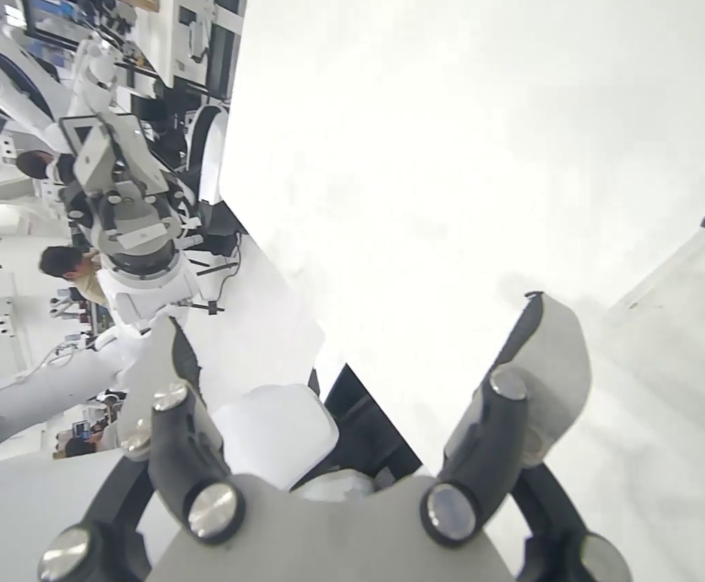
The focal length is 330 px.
Which is at less depth: point 99,160 or point 659,468?
Point 659,468
Is point 258,55 located more distant from the camera compared to point 476,212?
Yes
Tell me if point 268,432 is nearer to the camera than 96 centimeters.
Yes
What depth does the camera see point 31,103 at? Roughly is fine.
104 centimeters
What is the distance between point 31,103 and point 258,55, measured point to point? Roughly is fine.
115 centimeters
